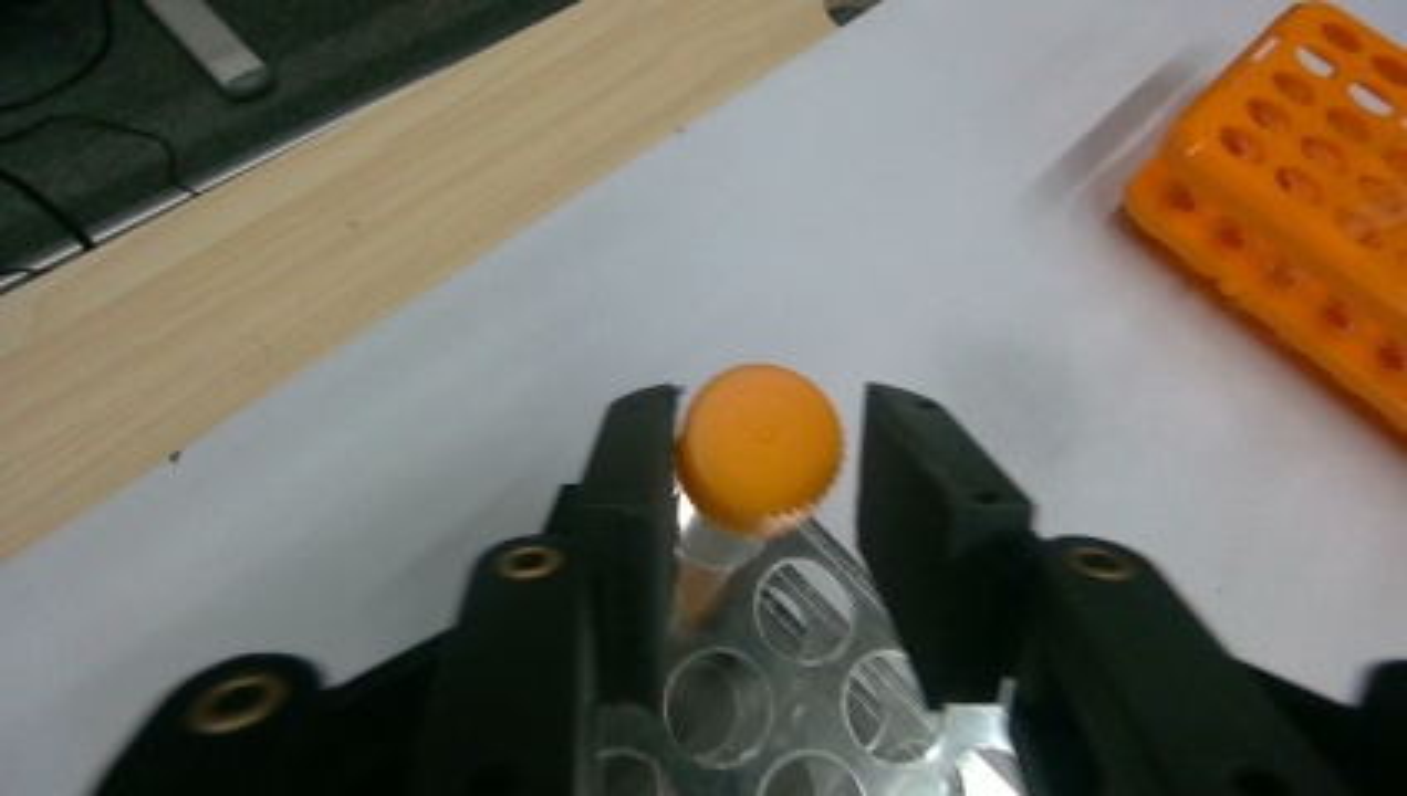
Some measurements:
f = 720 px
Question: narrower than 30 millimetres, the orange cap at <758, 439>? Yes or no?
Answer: yes

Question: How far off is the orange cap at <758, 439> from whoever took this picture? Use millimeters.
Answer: Around 74 millimetres.

